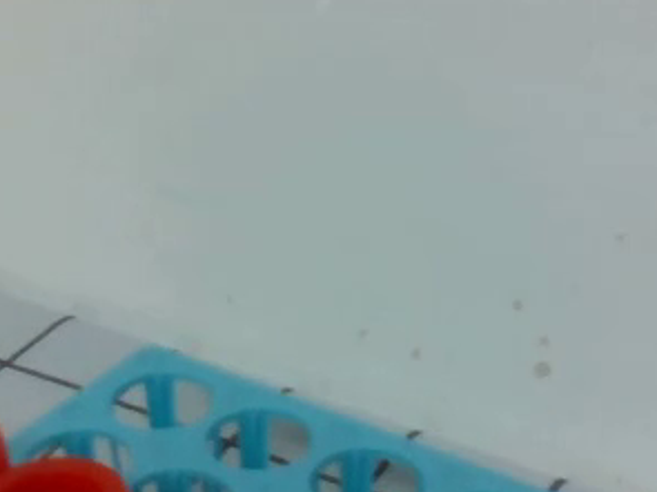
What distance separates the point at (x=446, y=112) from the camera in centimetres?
37.1 cm
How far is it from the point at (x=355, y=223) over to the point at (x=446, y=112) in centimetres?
5.0 cm
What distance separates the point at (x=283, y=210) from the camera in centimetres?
41.6 cm
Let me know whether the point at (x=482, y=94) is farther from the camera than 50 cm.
no
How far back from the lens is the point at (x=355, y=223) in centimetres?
40.3 cm
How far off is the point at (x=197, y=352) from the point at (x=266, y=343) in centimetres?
3.1 cm
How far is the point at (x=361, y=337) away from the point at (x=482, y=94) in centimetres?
9.5 cm
